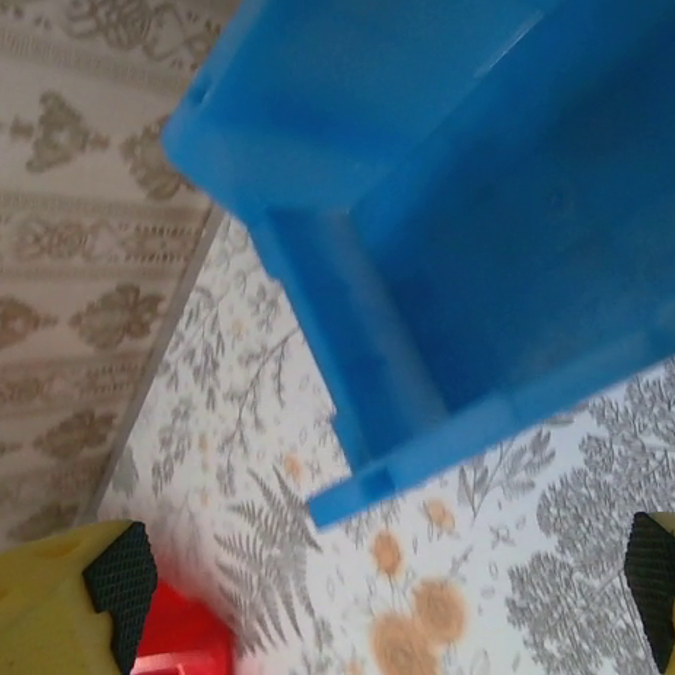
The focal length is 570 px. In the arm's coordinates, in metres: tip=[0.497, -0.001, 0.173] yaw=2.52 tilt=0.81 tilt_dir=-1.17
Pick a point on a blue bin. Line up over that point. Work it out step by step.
Blue bin: at (513, 187)
Spot straight below the gripper: (667, 400)
Error right in the image ≈ -0.060 m
Error up in the image ≈ 0.085 m
Image right, in the arm's axes = (cos(yaw), sin(yaw)) = (cos(2.52), sin(2.52)) = (-0.813, 0.582)
Image up, in the arm's axes = (-sin(yaw), cos(yaw)) = (-0.582, -0.813)
Move = error right · image right + error up · image up = -0.060 · (-0.813, 0.582) + 0.085 · (-0.582, -0.813) = (-0.001, -0.104) m
Goal = tip + move = (0.497, -0.001) + (-0.001, -0.104) = (0.496, -0.105) m
Distance to move = √((-0.001)² + (-0.104)²) = 0.104 m
Already lined up (within 0.02 m)? 0.104 ≥ 0.02, so no
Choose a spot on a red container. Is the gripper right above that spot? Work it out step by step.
Red container: at (185, 642)
Spot straight below the gripper: (667, 400)
Error right in the image ≈ -0.285 m
Error up in the image ≈ -0.189 m
Image right, in the arm's axes = (cos(yaw), sin(yaw)) = (cos(2.52), sin(2.52)) = (-0.813, 0.582)
Image up, in the arm's axes = (-sin(yaw), cos(yaw)) = (-0.582, -0.813)
Move = error right · image right + error up · image up = -0.285 · (-0.813, 0.582) + (-0.189) · (-0.582, -0.813) = (0.342, -0.012) m
Goal = tip + move = (0.497, -0.001) + (0.342, -0.012) = (0.839, -0.013) m
Distance to move = √(0.342² + (-0.012)²) = 0.342 m
Lined up (within 0.02 m)? 0.342 ≥ 0.02, so no
